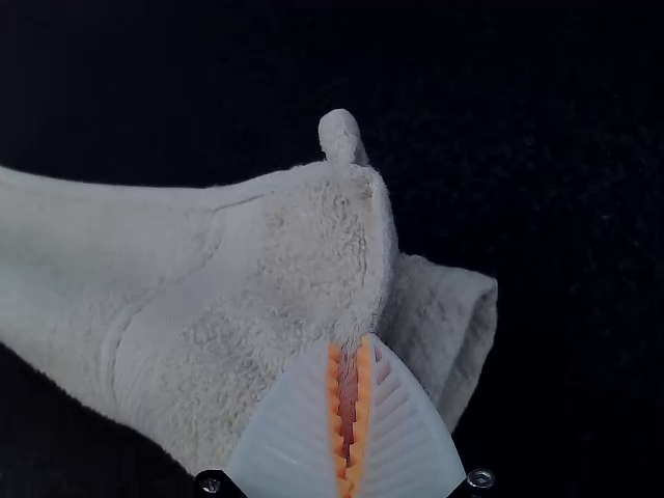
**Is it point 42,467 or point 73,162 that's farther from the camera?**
Point 73,162

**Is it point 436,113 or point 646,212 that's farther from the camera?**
Point 436,113

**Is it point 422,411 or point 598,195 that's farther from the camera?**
Point 598,195

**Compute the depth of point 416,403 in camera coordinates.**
About 10.4 cm

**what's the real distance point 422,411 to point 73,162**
About 26.9 cm

